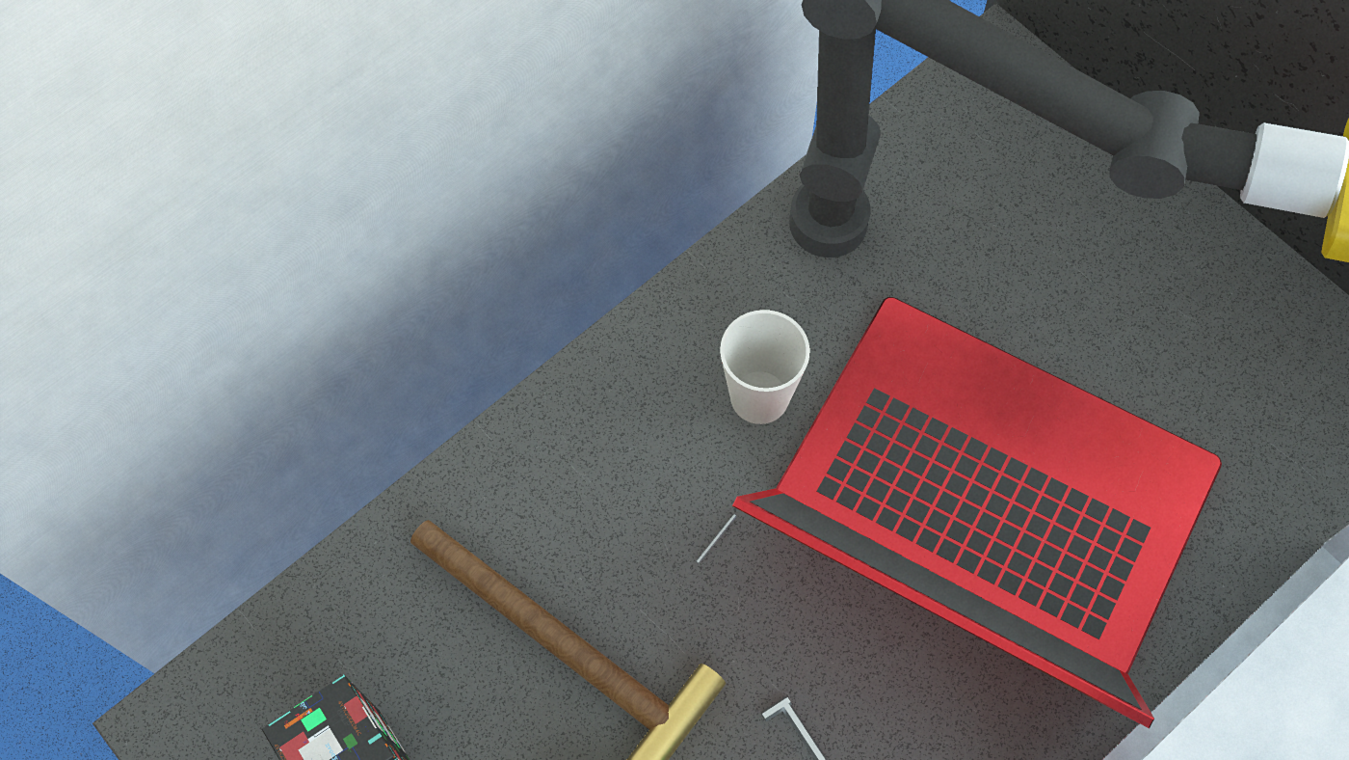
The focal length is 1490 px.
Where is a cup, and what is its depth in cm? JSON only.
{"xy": [763, 364], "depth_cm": 132.3}
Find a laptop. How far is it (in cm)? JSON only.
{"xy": [995, 499], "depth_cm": 127.5}
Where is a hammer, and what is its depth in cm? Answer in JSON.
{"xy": [578, 651], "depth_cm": 121.4}
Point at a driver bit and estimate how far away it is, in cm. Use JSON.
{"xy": [716, 538], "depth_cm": 127.4}
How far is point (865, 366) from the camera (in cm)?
132.7
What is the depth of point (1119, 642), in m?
1.226
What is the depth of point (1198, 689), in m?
1.212
